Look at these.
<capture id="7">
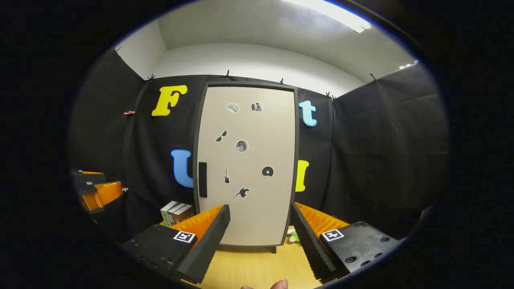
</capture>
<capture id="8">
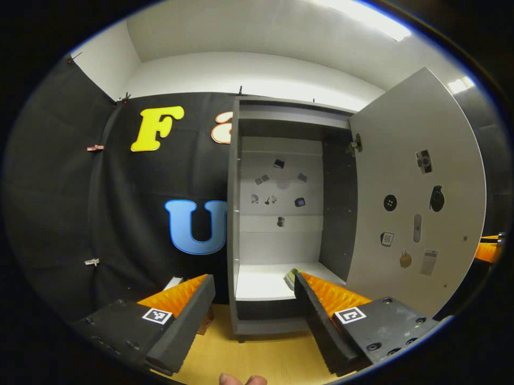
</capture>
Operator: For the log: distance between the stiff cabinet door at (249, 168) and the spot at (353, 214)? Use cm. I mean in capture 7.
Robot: Best guess: 99.3 cm.
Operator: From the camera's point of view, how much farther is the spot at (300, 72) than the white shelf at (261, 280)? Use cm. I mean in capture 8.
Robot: The spot at (300, 72) is 43.2 cm farther back.
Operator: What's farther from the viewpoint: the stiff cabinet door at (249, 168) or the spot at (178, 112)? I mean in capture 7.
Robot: Probably the spot at (178, 112).
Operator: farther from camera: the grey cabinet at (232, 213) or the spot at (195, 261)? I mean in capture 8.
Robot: The spot at (195, 261).
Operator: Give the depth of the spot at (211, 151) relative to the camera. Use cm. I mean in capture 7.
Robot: 44.0 cm from the camera.
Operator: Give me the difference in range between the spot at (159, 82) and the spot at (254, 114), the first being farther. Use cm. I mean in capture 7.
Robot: The spot at (159, 82) is 28.4 cm farther back.
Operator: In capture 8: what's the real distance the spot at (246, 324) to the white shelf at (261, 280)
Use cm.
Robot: Approximately 21.3 cm.
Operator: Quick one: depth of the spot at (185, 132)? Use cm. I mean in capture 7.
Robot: Approximately 83.5 cm.
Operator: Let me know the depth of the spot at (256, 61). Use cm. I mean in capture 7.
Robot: It's about 107.4 cm away.
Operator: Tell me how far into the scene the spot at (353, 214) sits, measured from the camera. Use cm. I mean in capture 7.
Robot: Close to 68.4 cm.
